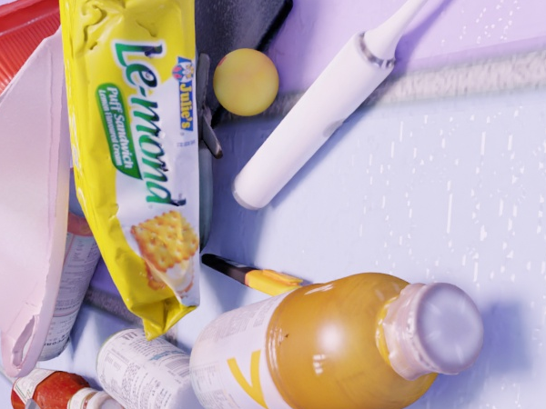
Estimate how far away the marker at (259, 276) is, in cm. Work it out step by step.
Edges: (201, 255), (306, 284)
Actual span across the view ≈ 6.8 cm
Span in the image = √((306 - 201)² + (284 - 255)²) = 109 px
Focal length ≈ 840 px
Depth = focal length × actual span / span in the image = 840 × 6.8 / 109 = 52.4 cm
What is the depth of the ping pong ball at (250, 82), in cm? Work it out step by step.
Edges: (245, 48), (245, 116)
Actual span across the view ≈ 4.1 cm
Span in the image = 116 - 48 = 68 px
Depth = focal length × actual span / span in the image = 840 × 4.1 / 68 = 50.6 cm
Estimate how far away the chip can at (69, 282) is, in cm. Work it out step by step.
Edges: (73, 182), (40, 360)
Actual span across the view ≈ 17.5 cm
Span in the image = √((73 - 40)² + (360 - 182)²) = 181 px
Depth = focal length × actual span / span in the image = 840 × 17.5 / 181 = 81.2 cm
